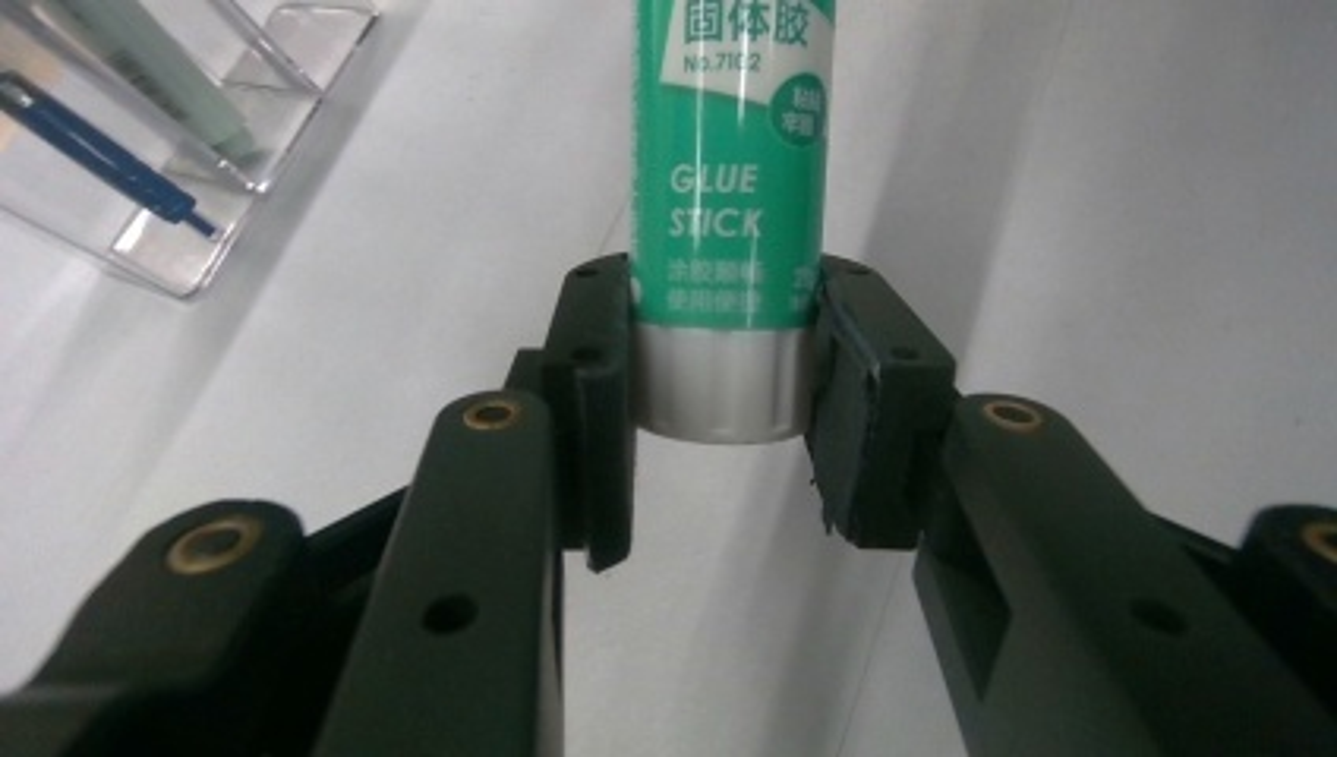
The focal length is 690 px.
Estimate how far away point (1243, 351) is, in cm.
12.7
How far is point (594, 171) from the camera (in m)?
0.191
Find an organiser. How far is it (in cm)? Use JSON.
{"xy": [165, 93], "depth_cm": 19.5}
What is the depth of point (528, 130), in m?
0.204
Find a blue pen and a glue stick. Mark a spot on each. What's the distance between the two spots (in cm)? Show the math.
Blue pen: pixel (36, 108), depth ~ 17.8 cm
Glue stick: pixel (729, 55), depth ~ 8.3 cm
Offset across the image ~ 17.6 cm
Depth offset = 17.8 - 8.3 = 9.5 cm
Straight-line distance = sqrt(offset across the image**2 + depth offset**2) = sqrt(17.6**2 + 9.5**2) = 20.0 cm
